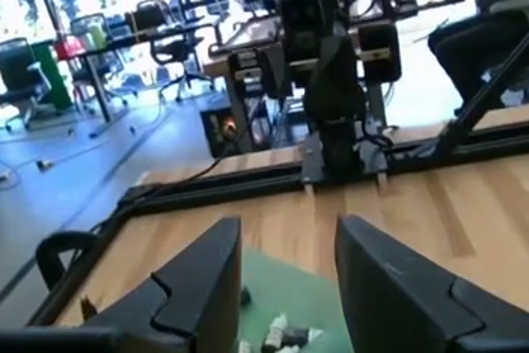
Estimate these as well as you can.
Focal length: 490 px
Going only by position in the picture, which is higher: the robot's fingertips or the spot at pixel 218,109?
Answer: The spot at pixel 218,109.
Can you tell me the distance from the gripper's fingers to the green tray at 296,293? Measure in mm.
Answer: 376 mm.
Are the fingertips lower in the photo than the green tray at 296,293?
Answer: No.
